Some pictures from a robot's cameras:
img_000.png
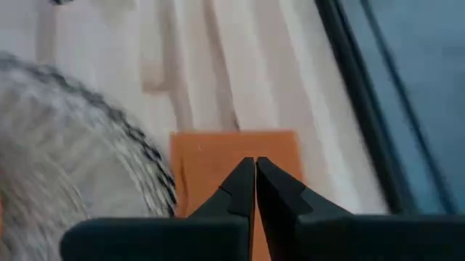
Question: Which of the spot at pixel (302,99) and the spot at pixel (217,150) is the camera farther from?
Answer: spot at pixel (302,99)

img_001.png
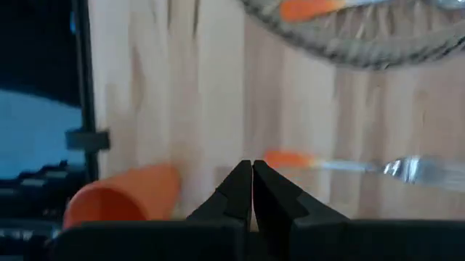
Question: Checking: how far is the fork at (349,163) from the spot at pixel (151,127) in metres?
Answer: 0.233

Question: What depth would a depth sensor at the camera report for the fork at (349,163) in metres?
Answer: 0.262

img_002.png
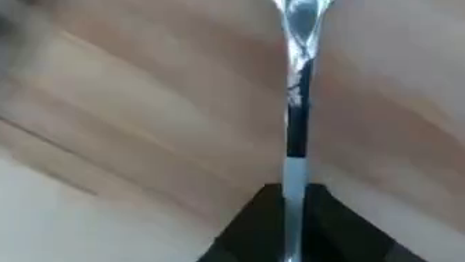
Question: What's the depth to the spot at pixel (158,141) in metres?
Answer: 0.117

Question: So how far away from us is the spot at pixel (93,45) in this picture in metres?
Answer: 0.113

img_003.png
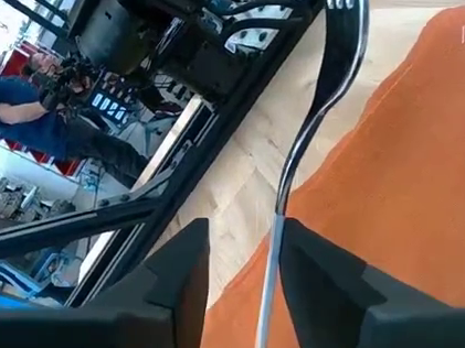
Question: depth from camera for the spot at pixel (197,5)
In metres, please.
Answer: 0.286

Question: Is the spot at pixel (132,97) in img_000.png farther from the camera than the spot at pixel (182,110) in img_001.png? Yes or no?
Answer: no

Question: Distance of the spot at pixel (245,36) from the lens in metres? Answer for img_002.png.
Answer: 0.110

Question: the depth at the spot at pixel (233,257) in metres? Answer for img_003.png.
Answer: 0.225

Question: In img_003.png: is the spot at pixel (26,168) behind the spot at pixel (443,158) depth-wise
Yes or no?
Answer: yes

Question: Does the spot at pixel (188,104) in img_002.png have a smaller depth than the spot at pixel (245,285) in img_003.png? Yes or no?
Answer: yes

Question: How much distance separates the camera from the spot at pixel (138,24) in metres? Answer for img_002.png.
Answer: 0.111

